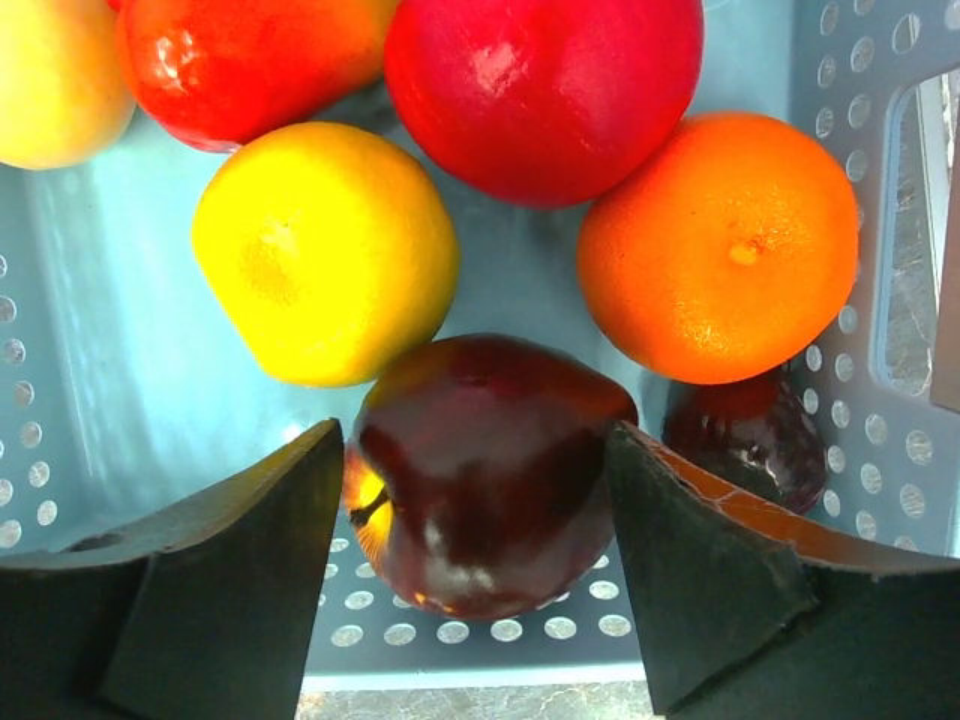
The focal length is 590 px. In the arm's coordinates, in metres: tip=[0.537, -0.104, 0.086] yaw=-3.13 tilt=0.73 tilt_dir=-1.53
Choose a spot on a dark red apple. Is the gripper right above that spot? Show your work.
Dark red apple: at (477, 503)
Spot straight below the gripper: (472, 428)
Offset right in the image ≈ 0.002 m
Offset up in the image ≈ -0.009 m
Image right, in the arm's axes = (cos(yaw), sin(yaw)) = (cos(-3.13), sin(-3.13)) = (-1.000, -0.012)
Image up, in the arm's axes = (-sin(yaw), cos(yaw)) = (0.012, -1.000)
Move = offset right × image right + offset up × image up = 0.002 × (-1.000, -0.012) + (-0.009) × (0.012, -1.000) = (-0.002, 0.009) m
New position = tip + move = (0.537, -0.104) + (-0.002, 0.009) = (0.535, -0.095) m
Length of the move = √((-0.002)² + 0.009²) = 0.009 m
Lined up (within 0.02 m)? 0.009 < 0.02, so yes
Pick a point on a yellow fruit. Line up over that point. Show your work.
Yellow fruit: at (324, 240)
Spot straight below the gripper: (472, 428)
Offset right in the image ≈ -0.037 m
Offset up in the image ≈ 0.047 m
Image right, in the arm's axes = (cos(yaw), sin(yaw)) = (cos(-3.13), sin(-3.13)) = (-1.000, -0.012)
Image up, in the arm's axes = (-sin(yaw), cos(yaw)) = (0.012, -1.000)
Move = offset right × image right + offset up × image up = -0.037 × (-1.000, -0.012) + 0.047 × (0.012, -1.000) = (0.038, -0.047) m
New position = tip + move = (0.537, -0.104) + (0.038, -0.047) = (0.575, -0.151) m
Length of the move = √(0.038² + (-0.047)²) = 0.060 m
Already lined up (within 0.02 m)? 0.060 ≥ 0.02, so no
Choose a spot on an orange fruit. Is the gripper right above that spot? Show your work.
Orange fruit: at (717, 255)
Spot straight below the gripper: (472, 428)
Offset right in the image ≈ 0.064 m
Offset up in the image ≈ 0.044 m
Image right, in the arm's axes = (cos(yaw), sin(yaw)) = (cos(-3.13), sin(-3.13)) = (-1.000, -0.012)
Image up, in the arm's axes = (-sin(yaw), cos(yaw)) = (0.012, -1.000)
Move = offset right × image right + offset up × image up = 0.064 × (-1.000, -0.012) + 0.044 × (0.012, -1.000) = (-0.063, -0.045) m
New position = tip + move = (0.537, -0.104) + (-0.063, -0.045) = (0.474, -0.149) m
Length of the move = √((-0.063)² + (-0.045)²) = 0.077 m
Lined up (within 0.02 m)? 0.077 ≥ 0.02, so no
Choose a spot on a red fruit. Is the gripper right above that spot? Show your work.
Red fruit: at (537, 101)
Spot straight below the gripper: (472, 428)
Offset right in the image ≈ 0.015 m
Offset up in the image ≈ 0.078 m
Image right, in the arm's axes = (cos(yaw), sin(yaw)) = (cos(-3.13), sin(-3.13)) = (-1.000, -0.012)
Image up, in the arm's axes = (-sin(yaw), cos(yaw)) = (0.012, -1.000)
Move = offset right × image right + offset up × image up = 0.015 × (-1.000, -0.012) + 0.078 × (0.012, -1.000) = (-0.014, -0.078) m
New position = tip + move = (0.537, -0.104) + (-0.014, -0.078) = (0.523, -0.182) m
Length of the move = √((-0.014)² + (-0.078)²) = 0.079 m
Lined up (within 0.02 m)? 0.079 ≥ 0.02, so no
